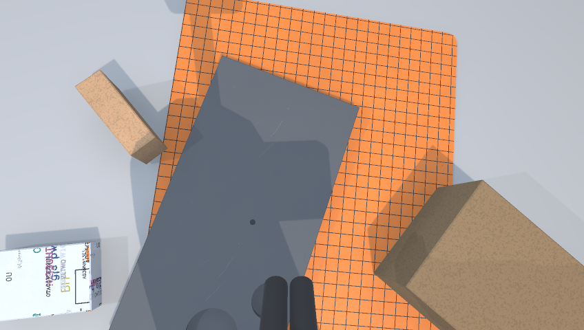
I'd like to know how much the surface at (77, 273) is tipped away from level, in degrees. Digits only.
0
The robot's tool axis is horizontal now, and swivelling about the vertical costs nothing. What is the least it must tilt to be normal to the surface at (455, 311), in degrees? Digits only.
90
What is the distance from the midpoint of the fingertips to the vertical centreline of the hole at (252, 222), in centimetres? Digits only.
3.7
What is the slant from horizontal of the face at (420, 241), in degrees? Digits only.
90
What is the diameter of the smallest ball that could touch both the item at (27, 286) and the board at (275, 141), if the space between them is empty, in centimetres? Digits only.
1.4
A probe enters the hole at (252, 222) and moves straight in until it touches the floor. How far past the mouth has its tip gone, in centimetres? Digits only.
0.8
